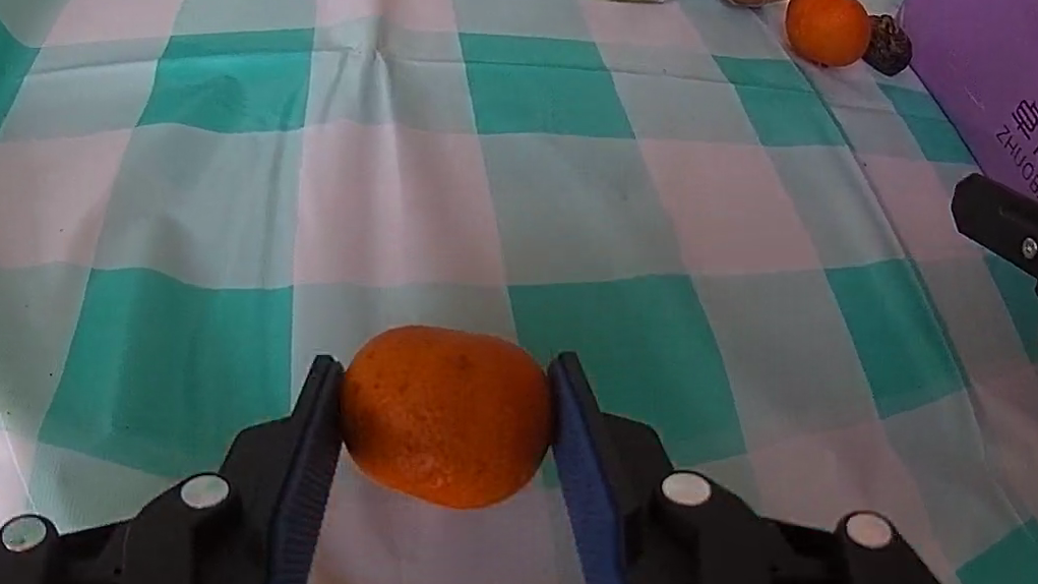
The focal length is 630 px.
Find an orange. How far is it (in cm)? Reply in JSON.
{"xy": [448, 419], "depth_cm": 9.9}
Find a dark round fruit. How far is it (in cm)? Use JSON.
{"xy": [889, 52], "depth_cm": 27.2}
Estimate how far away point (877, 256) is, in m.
0.194
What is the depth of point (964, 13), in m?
0.246
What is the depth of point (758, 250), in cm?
18.8
